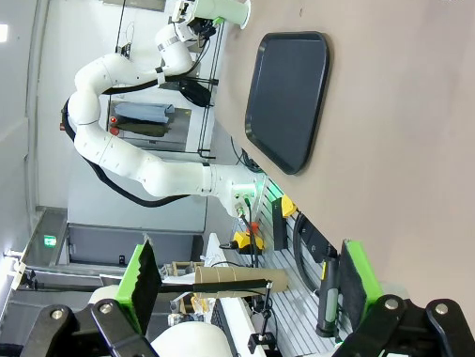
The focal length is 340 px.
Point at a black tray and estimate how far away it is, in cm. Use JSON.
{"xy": [292, 59], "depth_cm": 67.1}
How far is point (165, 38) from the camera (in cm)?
112.7
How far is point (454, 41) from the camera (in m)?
0.299
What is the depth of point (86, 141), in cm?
95.6
